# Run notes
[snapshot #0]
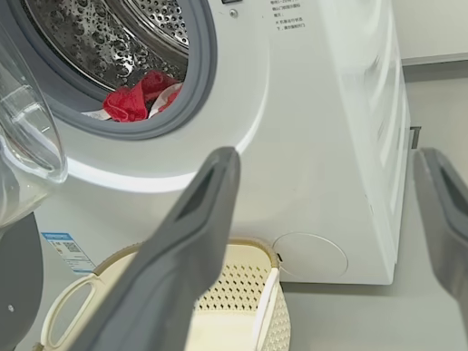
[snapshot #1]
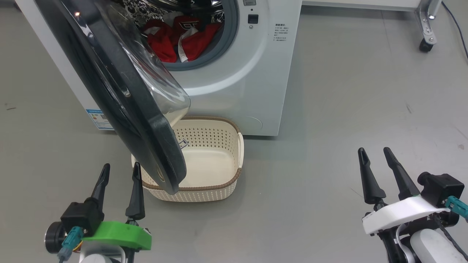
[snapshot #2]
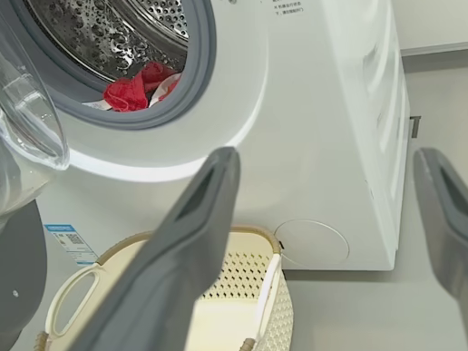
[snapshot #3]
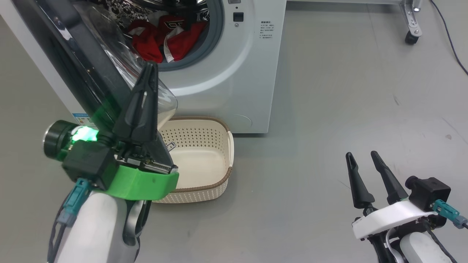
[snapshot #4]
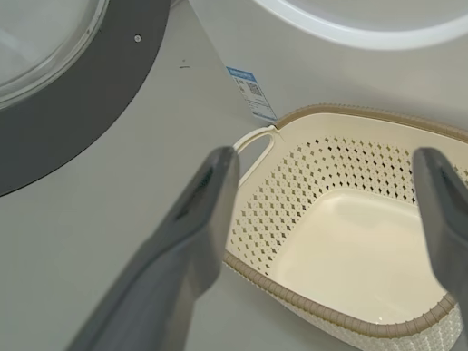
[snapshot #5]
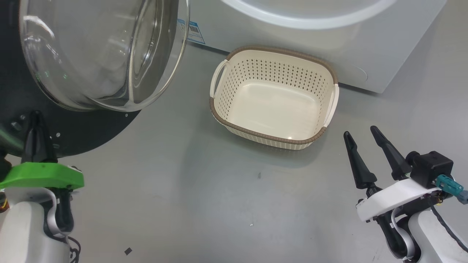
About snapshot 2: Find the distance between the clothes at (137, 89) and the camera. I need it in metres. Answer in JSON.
{"answer_m": 0.637}
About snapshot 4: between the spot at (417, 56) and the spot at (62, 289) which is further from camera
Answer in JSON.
{"answer": "spot at (62, 289)"}
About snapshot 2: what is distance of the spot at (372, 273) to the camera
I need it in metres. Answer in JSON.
{"answer_m": 0.651}
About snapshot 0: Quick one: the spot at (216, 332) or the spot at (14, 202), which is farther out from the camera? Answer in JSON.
{"answer": "spot at (216, 332)"}
